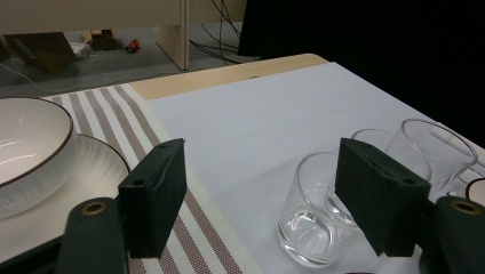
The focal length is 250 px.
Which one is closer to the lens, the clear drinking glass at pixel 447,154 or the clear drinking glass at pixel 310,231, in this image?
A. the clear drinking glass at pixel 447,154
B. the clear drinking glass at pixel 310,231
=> B.
